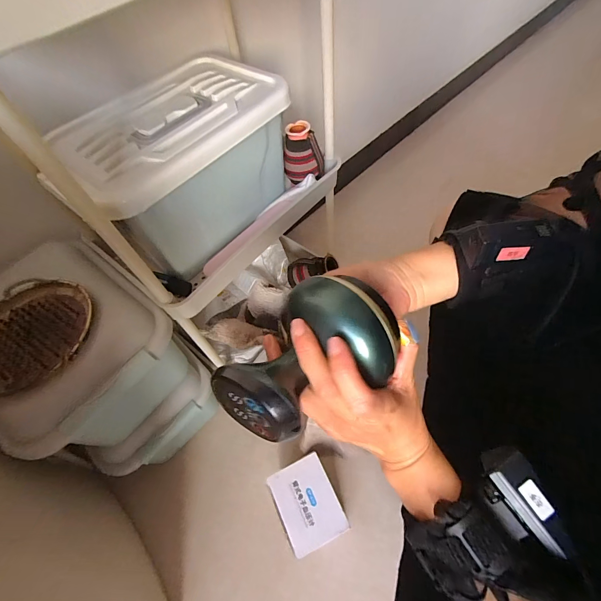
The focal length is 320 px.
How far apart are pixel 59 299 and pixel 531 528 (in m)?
0.52

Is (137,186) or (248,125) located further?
(248,125)

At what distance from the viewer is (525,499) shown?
0.23 meters

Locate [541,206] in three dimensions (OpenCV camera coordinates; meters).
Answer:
(0.221, -0.087, 0.293)

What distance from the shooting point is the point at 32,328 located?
0.37 m

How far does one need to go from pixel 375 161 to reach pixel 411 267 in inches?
35.73

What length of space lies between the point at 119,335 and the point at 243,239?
8.33 inches

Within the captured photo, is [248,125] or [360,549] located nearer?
[248,125]

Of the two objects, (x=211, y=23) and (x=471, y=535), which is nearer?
(x=471, y=535)

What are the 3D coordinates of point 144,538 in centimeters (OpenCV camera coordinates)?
(-27.2, 41.4, 55.5)

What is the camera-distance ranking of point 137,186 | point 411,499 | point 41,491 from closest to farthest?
point 411,499, point 137,186, point 41,491

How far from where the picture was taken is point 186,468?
2.012 ft

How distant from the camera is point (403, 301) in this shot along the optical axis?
29.0 cm

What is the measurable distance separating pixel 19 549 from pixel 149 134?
22.27 inches

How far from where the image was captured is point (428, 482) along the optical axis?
9.28 inches

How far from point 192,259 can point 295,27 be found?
45.4 cm

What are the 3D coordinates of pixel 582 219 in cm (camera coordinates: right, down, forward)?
(24.6, -7.0, 27.8)

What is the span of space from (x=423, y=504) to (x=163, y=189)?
36.6 centimetres

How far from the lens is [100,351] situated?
35.9 centimetres

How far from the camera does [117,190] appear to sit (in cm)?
32.1

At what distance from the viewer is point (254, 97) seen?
393mm

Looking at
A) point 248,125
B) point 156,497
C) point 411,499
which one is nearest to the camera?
point 411,499

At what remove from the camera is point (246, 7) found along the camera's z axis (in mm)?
510
